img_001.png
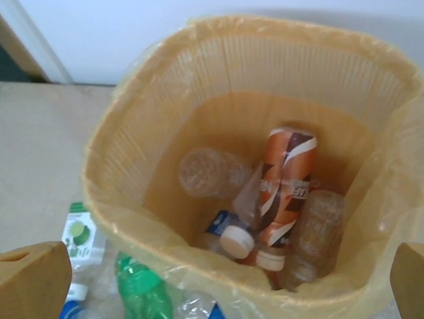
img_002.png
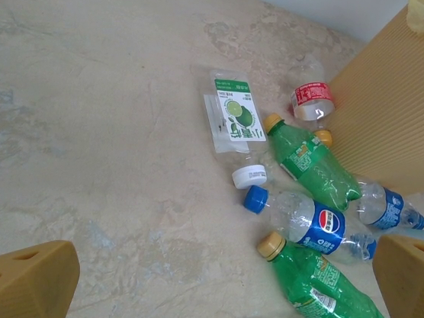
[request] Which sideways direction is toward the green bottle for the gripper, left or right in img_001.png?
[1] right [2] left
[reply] 2
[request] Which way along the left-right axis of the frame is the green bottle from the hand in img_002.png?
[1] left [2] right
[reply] 2
